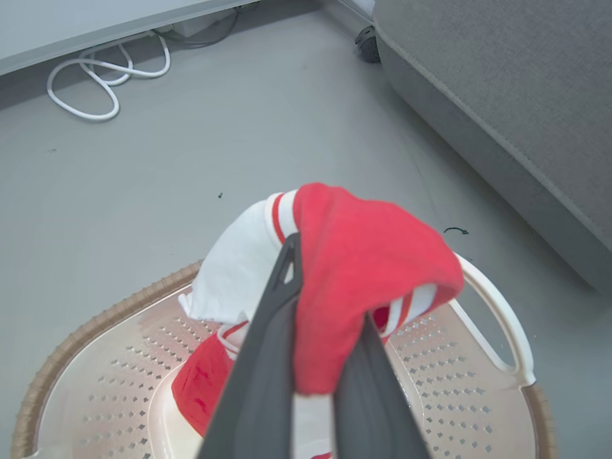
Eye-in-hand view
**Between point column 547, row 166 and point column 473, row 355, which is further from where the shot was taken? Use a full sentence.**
Looking at point column 473, row 355 and point column 547, row 166, the one further back is point column 547, row 166.

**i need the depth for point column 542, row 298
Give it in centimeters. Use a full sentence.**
In this image, the depth of point column 542, row 298 is roughly 38.2 cm.

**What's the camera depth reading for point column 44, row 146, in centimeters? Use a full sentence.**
The camera is separated from point column 44, row 146 by 44.1 cm.

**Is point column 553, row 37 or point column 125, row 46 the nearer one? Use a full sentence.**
Of point column 553, row 37 and point column 125, row 46, the shallower in depth is point column 553, row 37.

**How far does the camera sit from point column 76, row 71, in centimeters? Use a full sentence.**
In camera coordinates, point column 76, row 71 has a depth of 50.8 cm.

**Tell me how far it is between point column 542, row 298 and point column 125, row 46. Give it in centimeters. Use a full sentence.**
Point column 125, row 46 lies at a distance from point column 542, row 298 of about 76.3 cm.

